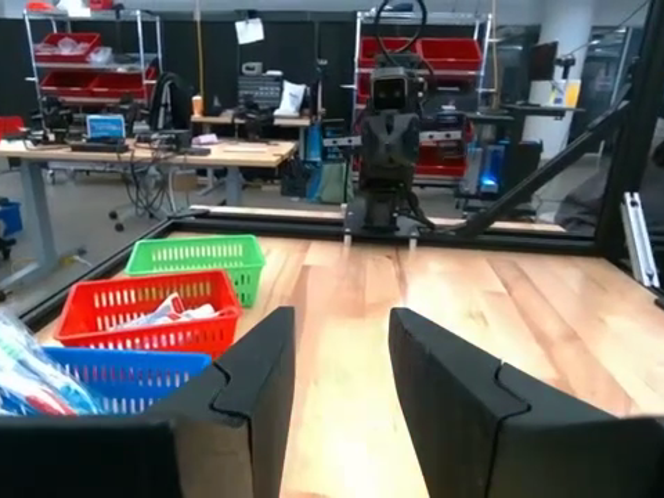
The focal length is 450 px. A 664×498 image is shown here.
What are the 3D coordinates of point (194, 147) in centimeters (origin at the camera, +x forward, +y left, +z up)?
(219.8, 68.9, 50.7)

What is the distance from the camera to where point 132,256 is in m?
0.50

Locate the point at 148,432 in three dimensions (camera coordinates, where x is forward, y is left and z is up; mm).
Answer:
(35, 15, -15)

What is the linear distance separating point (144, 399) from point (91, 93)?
5146 millimetres

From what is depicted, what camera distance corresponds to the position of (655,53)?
2.085ft

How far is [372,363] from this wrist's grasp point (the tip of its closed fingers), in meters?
0.33

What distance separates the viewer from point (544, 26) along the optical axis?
4.25m

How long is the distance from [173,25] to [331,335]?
474.9 cm

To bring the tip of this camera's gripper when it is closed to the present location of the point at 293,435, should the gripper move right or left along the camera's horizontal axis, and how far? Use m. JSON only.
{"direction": "left", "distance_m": 0.032}

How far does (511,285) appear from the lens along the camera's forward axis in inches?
24.41

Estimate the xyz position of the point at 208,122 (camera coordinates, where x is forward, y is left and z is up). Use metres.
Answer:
(4.044, 1.139, 1.159)

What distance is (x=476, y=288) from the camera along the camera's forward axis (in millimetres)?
609

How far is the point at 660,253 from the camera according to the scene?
724 millimetres

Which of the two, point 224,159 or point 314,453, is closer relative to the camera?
point 314,453

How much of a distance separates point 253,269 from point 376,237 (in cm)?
29.6

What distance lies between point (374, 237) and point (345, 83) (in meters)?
3.97

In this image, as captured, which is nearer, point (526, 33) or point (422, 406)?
point (422, 406)

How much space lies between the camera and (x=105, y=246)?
3035mm

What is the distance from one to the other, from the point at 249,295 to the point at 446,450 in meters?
0.46

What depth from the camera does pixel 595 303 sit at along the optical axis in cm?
58.1

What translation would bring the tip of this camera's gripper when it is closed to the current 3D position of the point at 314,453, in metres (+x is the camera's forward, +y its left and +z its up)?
(0.209, 0.016, -0.126)

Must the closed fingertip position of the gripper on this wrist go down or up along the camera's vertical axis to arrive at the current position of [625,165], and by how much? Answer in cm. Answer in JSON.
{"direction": "up", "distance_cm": 14.4}

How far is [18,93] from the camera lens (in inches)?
178.83

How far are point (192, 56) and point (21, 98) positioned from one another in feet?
6.45

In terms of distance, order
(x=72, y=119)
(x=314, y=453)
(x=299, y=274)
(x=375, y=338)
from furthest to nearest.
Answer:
1. (x=72, y=119)
2. (x=299, y=274)
3. (x=375, y=338)
4. (x=314, y=453)

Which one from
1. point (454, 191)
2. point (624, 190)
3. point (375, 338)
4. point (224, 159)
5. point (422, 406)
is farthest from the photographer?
point (454, 191)

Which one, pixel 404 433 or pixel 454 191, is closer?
pixel 404 433
